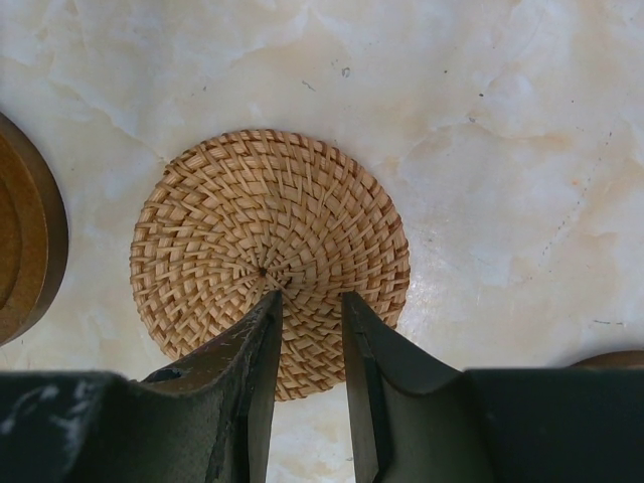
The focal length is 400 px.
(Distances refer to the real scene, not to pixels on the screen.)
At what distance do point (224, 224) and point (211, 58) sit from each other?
6.0 centimetres

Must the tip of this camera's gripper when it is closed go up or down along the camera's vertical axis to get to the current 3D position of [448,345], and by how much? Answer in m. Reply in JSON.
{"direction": "down", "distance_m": 0.021}

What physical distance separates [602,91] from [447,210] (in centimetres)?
7.0

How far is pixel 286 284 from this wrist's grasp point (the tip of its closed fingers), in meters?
0.01

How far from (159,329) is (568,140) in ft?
0.56

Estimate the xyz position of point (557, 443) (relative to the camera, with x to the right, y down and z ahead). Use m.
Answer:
(0.019, 0.016, 0.031)

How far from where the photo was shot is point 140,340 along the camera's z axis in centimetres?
16.1

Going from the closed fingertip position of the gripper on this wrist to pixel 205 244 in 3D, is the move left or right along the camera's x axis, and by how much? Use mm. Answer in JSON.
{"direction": "left", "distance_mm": 40}

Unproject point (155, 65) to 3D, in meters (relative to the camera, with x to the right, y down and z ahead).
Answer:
(-0.060, -0.064, 0.141)

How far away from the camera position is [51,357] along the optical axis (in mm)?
162

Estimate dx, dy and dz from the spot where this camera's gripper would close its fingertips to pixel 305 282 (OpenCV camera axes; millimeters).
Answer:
(-3, -6, 1)

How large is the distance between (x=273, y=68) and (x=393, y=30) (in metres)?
0.04

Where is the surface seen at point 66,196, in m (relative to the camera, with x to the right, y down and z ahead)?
(-0.098, -0.018, 0.150)

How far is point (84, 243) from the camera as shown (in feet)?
0.50

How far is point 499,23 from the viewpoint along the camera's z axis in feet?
0.45

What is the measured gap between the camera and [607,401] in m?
0.03

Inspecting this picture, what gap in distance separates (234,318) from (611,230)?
0.493 feet

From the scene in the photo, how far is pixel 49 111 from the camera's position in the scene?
0.472 ft

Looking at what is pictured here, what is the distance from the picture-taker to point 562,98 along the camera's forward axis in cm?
14.3

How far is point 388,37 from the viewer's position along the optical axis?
139 mm

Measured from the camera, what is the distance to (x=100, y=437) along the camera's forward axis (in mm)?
31

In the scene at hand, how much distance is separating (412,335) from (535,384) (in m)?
0.13
